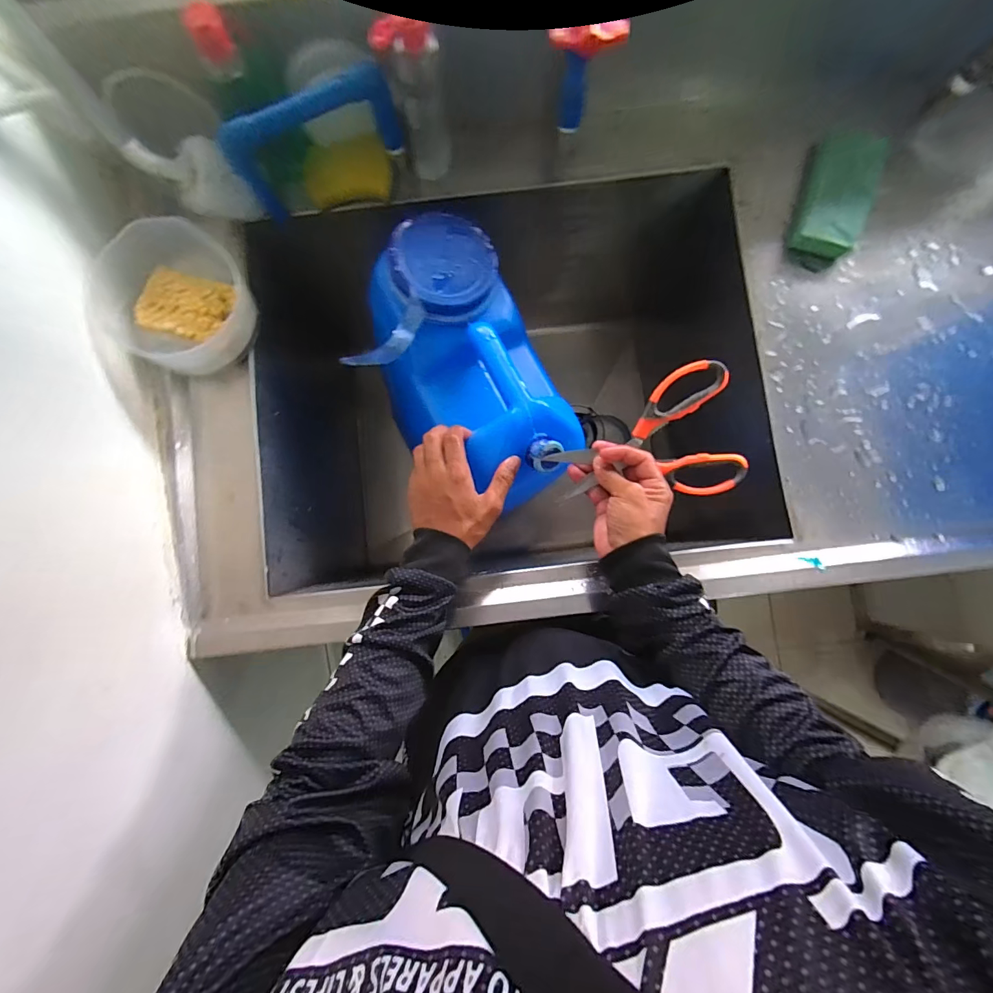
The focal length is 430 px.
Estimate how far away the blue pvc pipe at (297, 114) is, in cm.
47.7
